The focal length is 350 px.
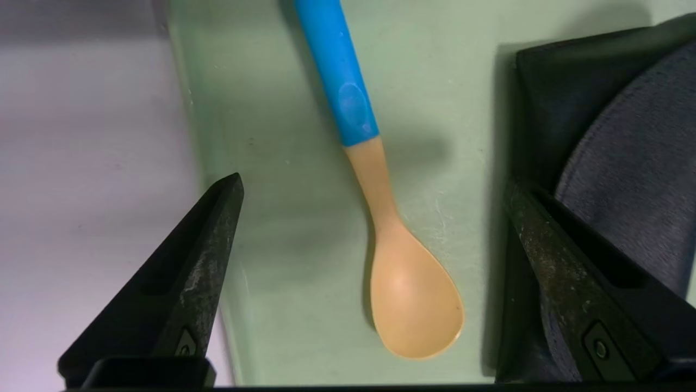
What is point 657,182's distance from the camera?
0.128 metres

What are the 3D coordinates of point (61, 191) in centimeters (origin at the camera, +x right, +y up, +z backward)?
(-10.8, 0.3, -13.2)

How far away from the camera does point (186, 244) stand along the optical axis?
0.088m

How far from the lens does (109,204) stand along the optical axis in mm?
135

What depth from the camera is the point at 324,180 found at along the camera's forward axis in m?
0.144

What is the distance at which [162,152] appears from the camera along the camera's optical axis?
5.27 inches

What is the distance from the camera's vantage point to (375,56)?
0.440 ft

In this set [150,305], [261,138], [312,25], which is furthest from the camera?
[261,138]

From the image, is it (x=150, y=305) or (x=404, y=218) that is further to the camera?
(x=404, y=218)

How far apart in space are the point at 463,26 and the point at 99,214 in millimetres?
160

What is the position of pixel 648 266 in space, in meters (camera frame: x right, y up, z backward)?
(0.119, -0.027, -0.137)

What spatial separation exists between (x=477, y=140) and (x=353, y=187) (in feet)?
0.187

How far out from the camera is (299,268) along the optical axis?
152 millimetres

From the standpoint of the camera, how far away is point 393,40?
134mm

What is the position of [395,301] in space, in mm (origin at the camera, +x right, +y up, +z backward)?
(22, -47, -160)

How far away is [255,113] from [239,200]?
3.4 cm

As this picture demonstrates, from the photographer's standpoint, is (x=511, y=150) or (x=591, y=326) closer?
(x=591, y=326)

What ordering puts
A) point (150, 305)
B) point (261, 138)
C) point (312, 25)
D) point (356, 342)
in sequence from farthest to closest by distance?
point (356, 342) > point (261, 138) > point (312, 25) > point (150, 305)

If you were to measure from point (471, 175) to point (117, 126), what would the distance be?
0.143 m

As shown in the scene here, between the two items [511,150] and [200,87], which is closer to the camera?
[200,87]

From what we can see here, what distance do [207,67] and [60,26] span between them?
0.050 metres

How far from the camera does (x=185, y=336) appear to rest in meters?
0.075

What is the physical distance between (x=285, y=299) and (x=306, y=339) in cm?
2.3
